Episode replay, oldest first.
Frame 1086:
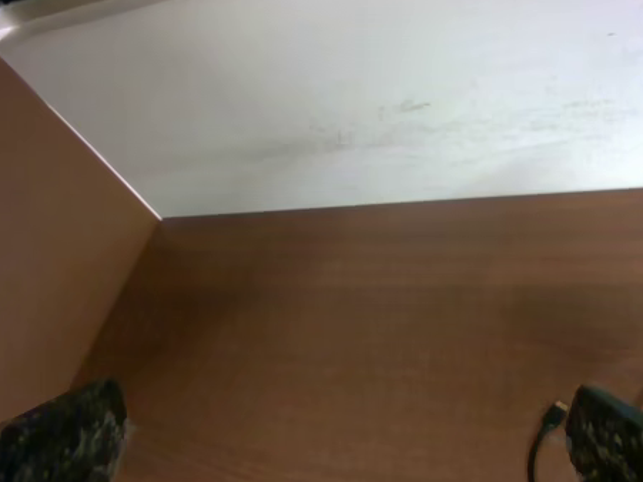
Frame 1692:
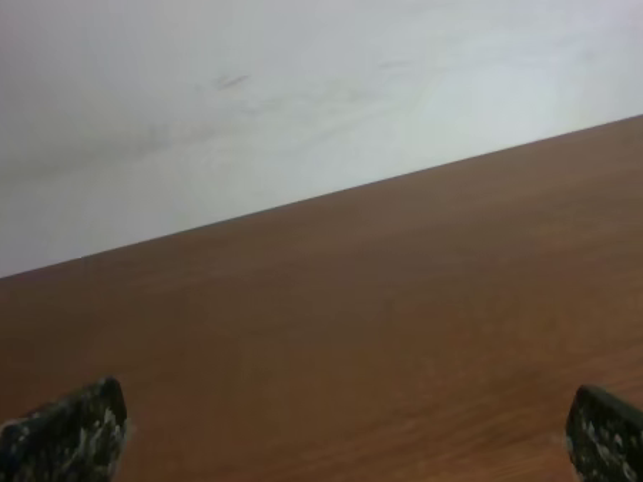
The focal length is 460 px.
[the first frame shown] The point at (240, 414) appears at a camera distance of 23.1 inches.
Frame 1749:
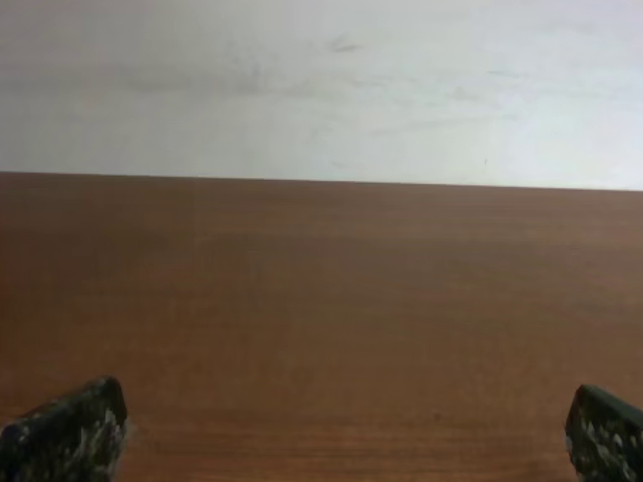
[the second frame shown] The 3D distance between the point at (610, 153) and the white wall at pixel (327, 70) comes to 14.2 inches.
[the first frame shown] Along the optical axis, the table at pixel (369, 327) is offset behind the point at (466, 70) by 3.4 inches.
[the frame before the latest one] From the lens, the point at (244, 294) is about 18.6 inches away.
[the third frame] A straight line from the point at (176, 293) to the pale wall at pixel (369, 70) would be 13.5 inches long.
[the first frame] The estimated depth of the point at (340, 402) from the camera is 21.6 inches.
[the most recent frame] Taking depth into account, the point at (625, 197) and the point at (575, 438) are 23.6 inches apart.
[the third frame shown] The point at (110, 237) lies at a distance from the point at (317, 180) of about 10.5 inches.
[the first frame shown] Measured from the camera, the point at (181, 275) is 30.9 inches away.
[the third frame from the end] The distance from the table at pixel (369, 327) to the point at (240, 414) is 7.7 inches.
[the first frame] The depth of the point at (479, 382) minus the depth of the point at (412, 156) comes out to -5.2 inches.
